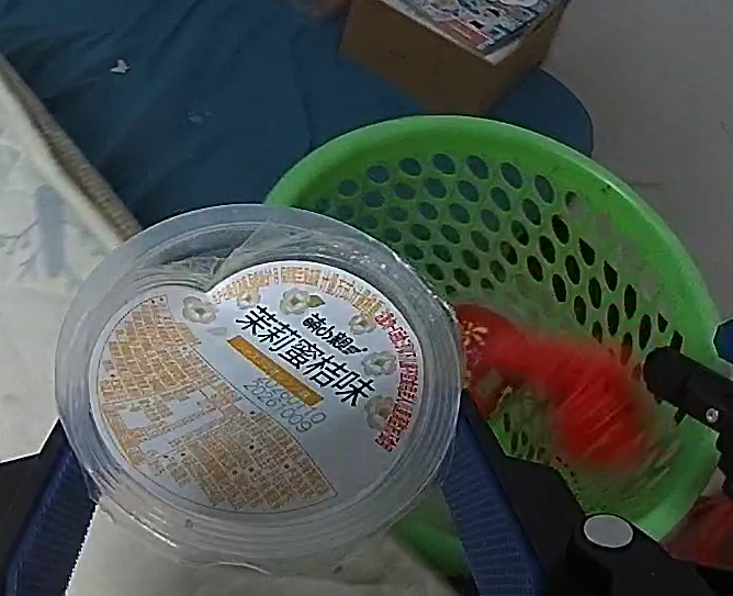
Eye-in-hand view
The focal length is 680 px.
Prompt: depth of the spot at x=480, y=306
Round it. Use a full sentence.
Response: From where the picture was taken, the spot at x=480, y=306 is about 51 centimetres away.

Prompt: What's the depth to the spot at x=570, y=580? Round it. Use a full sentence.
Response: The spot at x=570, y=580 appears at a camera distance of 8 centimetres.

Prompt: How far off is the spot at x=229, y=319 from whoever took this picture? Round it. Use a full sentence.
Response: From the lens, the spot at x=229, y=319 is about 11 centimetres away.

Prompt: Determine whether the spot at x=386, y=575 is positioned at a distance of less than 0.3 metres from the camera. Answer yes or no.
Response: Yes.

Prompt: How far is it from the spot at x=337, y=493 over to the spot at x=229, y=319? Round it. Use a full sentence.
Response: The spot at x=337, y=493 and the spot at x=229, y=319 are 3 centimetres apart.

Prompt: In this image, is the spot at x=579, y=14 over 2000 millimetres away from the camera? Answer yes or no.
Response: No.

